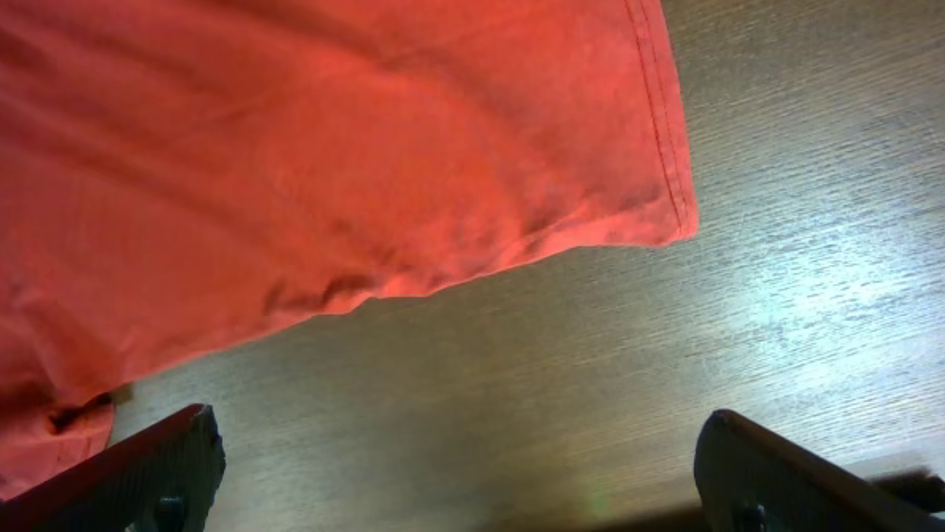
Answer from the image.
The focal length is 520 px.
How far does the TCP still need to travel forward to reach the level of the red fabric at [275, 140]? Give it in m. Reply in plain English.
The red fabric at [275, 140] lies ahead of the gripper tips, along the gripper axis, by 0.20 m.
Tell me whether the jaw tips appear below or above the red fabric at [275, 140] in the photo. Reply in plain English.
The jaw tips appear below the red fabric at [275, 140] in the photo.
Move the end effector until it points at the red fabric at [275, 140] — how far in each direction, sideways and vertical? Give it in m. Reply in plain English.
Lining the jaws up with the red fabric at [275, 140] requires a translation of 0.10 m left and 0.01 m up.
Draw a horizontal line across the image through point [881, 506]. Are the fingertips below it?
No.
